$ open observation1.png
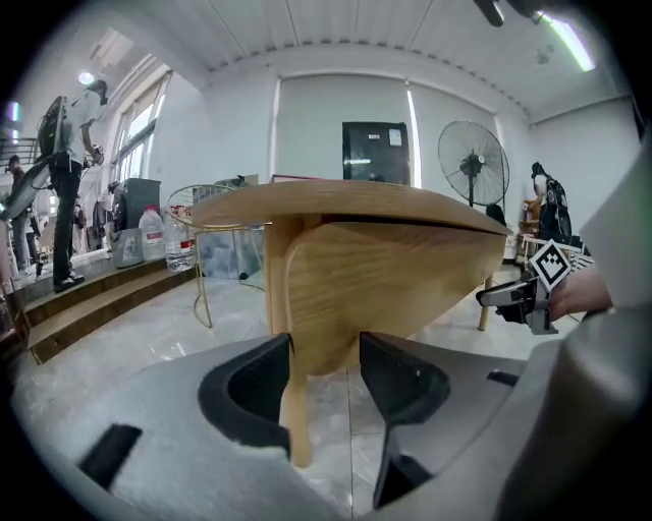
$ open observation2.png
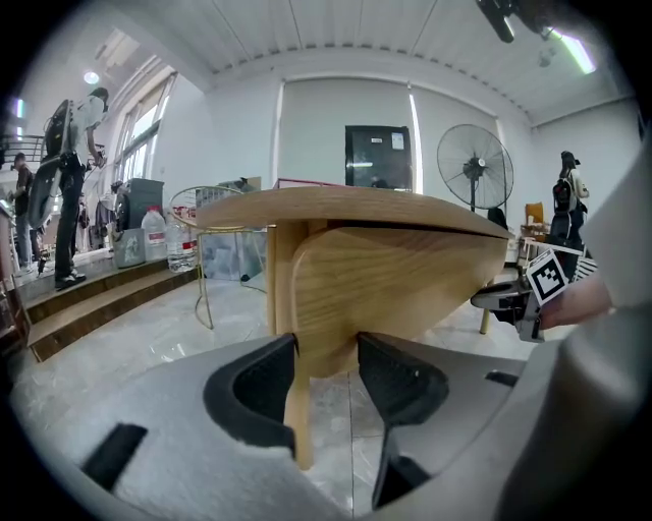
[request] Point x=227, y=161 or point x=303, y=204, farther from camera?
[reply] Point x=227, y=161 is the more distant one.
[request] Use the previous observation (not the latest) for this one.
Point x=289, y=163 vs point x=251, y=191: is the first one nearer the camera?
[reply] no
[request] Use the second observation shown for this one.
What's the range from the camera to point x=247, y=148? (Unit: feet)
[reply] I'd say 4.8ft.
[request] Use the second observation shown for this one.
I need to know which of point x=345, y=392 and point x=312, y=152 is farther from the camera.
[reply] Point x=312, y=152, I'd say.
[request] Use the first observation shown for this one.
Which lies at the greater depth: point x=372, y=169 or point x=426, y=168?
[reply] Looks like point x=426, y=168.
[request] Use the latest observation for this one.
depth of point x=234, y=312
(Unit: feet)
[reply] I'd say 2.4ft.
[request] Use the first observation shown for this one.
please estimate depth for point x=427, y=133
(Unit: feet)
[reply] I'd say 4.7ft.
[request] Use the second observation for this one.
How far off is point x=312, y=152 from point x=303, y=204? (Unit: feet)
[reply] 6.6ft or so.
